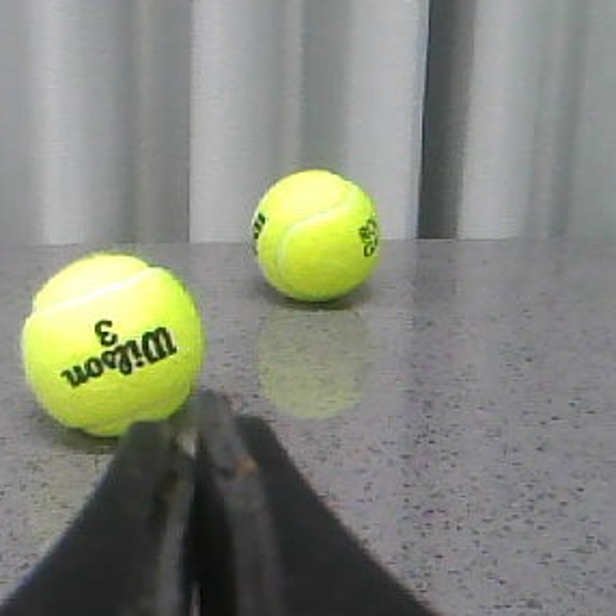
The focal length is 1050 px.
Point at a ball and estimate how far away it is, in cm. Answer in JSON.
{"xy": [110, 332], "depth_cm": 37.1}
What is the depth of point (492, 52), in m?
0.653
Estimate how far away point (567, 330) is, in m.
0.511
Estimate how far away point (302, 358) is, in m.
0.479
